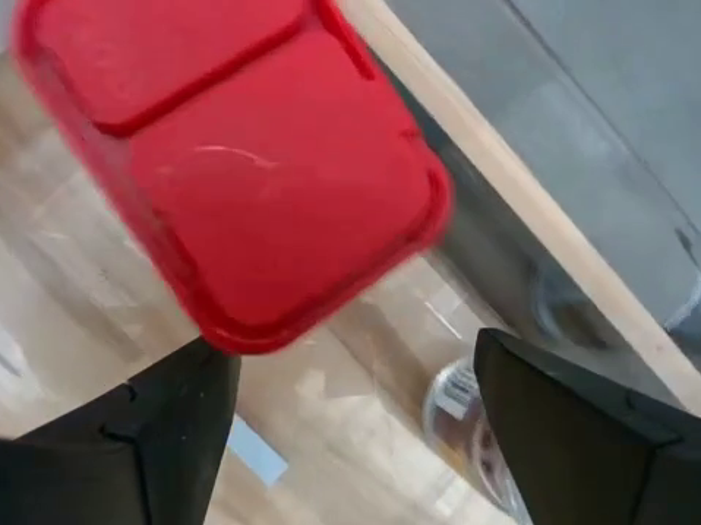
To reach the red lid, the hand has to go left.
